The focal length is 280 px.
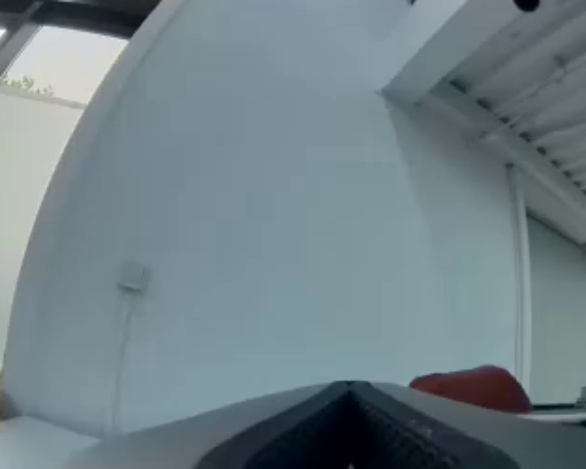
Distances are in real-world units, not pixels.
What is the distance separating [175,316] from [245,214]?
0.40 m

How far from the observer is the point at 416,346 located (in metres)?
1.05

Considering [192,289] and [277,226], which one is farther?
[277,226]

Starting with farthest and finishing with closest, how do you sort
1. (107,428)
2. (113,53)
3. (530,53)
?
(113,53) > (530,53) > (107,428)

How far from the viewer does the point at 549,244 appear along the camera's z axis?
1910mm

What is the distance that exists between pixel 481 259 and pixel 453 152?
2.063 ft

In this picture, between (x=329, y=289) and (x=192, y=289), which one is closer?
(x=192, y=289)

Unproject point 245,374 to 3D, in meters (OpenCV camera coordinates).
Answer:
(-0.162, 0.442, 0.847)

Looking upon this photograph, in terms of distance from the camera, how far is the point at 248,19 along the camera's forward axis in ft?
3.94

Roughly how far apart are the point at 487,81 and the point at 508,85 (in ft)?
0.42

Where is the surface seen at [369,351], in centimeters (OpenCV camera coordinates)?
(27.8, 44.5, 98.4)

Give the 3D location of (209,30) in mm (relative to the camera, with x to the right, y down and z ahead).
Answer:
(-397, -906, 1122)

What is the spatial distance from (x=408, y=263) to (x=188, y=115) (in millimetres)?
1057

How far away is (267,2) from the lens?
1.26 m

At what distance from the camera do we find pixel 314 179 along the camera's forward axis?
1.09 metres

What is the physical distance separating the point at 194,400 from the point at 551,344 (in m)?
2.58

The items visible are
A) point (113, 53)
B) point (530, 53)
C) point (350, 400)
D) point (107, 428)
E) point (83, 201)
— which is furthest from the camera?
point (113, 53)

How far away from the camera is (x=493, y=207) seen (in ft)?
4.70

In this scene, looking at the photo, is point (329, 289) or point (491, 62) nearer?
point (329, 289)

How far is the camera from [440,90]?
4.387ft

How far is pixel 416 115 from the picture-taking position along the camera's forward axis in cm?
138.0

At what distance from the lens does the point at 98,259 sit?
809 mm

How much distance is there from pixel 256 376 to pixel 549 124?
2.24 m
